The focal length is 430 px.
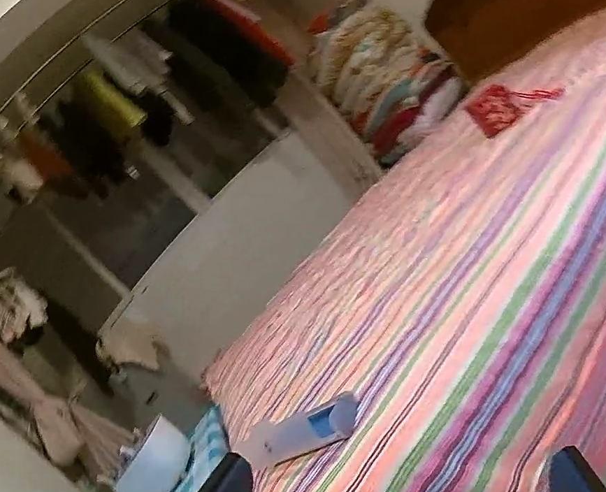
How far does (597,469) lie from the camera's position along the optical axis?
323mm

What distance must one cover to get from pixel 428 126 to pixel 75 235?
7.677 feet

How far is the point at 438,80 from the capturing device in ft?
7.888

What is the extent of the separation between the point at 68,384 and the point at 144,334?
0.536m

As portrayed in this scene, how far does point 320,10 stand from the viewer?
2930mm

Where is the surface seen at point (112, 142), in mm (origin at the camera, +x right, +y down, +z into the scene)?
(-1084, -620, 2219)

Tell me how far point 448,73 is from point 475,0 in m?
0.623

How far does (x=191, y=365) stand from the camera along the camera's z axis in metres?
2.689

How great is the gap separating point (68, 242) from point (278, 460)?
8.973 ft

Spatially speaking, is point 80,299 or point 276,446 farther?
point 80,299

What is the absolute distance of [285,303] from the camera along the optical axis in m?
1.285

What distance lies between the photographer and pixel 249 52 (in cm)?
238.8

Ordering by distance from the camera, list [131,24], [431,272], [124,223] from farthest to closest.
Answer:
[124,223]
[131,24]
[431,272]

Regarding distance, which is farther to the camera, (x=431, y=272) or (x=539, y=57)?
(x=539, y=57)

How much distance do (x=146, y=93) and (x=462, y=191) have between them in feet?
6.444

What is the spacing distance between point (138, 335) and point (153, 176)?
3.737 feet

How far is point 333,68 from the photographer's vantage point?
2.646m

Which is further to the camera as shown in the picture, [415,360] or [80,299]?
[80,299]

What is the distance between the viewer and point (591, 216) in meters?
0.394

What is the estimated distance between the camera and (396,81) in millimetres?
2394

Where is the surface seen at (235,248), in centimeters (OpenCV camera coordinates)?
(-46.0, 0.6, 290.6)

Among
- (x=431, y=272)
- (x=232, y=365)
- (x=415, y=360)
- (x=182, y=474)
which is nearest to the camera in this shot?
(x=415, y=360)

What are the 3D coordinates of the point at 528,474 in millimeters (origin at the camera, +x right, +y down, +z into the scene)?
(200, 205, 309)
